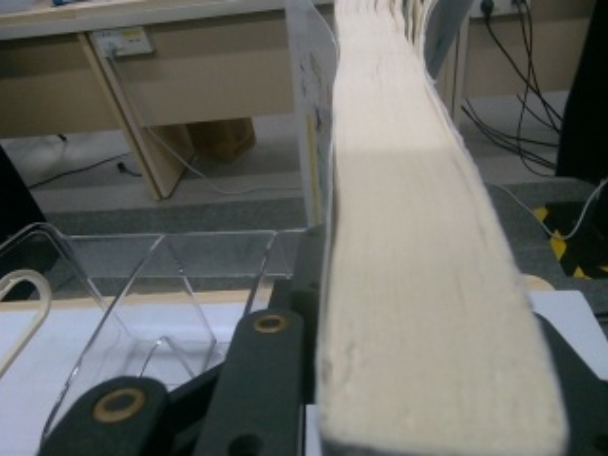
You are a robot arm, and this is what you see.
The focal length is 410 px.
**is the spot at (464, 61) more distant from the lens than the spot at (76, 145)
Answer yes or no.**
no

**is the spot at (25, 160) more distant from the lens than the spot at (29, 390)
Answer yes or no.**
yes

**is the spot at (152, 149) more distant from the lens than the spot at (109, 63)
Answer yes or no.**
yes

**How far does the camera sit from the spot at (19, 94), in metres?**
about 1.49 m

